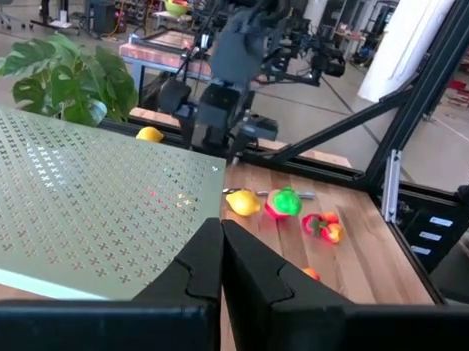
For the fingers to line up with the yellow fruit at 243,201, the hand should shift 8 centimetres right.
The yellow fruit at 243,201 lies ahead of the gripper tips, along the gripper axis, by 41 centimetres.
